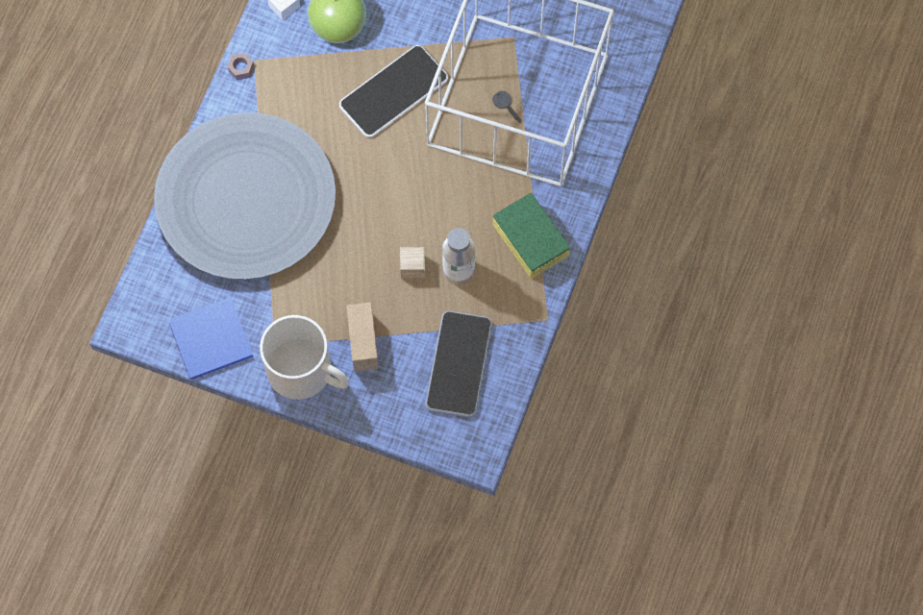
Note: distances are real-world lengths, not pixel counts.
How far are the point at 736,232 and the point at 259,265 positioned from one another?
1.05 metres

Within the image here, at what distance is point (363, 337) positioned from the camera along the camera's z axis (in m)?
2.75

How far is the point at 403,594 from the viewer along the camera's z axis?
10.930ft

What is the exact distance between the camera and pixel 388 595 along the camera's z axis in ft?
10.93

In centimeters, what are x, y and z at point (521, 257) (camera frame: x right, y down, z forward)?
(8.1, -6.8, 280.3)

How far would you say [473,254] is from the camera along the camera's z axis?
2.75 meters

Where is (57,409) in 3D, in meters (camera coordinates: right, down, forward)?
(-0.672, 0.170, 3.439)

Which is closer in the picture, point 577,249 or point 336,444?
point 577,249

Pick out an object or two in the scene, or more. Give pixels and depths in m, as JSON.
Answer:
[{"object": "bottle", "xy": [459, 257], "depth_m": 2.739}, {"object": "key", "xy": [505, 103], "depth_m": 2.915}]

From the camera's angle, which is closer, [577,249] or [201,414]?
[577,249]

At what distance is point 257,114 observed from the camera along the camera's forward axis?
2.89m

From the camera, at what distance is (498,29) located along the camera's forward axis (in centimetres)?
295.9

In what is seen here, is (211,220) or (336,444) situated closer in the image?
(211,220)

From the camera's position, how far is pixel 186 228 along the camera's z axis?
284.1 cm

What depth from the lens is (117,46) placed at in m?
3.67

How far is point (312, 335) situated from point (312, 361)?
40 millimetres

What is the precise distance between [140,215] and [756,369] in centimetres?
108.1

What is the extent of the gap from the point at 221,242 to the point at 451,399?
15.31 inches
